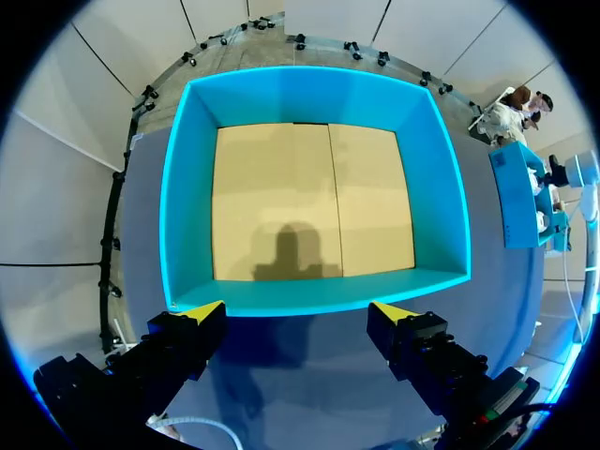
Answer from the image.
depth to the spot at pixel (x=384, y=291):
8.0 in
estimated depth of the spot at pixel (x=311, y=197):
12.7 in
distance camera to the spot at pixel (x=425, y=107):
9.0 in
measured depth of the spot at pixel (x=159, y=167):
12.5 in
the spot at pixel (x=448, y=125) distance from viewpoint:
50.2 in
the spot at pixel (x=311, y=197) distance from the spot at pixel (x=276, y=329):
9.1 in
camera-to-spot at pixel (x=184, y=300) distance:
7.0 in
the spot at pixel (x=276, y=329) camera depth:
12.0 in
